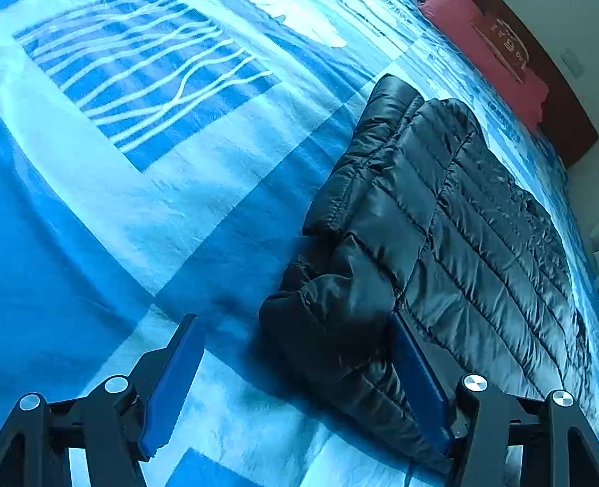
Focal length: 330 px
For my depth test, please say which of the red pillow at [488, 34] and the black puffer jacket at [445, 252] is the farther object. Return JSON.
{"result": "red pillow"}
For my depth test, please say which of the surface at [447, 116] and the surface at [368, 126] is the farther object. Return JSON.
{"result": "surface at [447, 116]"}
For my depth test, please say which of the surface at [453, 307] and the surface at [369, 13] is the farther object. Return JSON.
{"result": "surface at [369, 13]"}
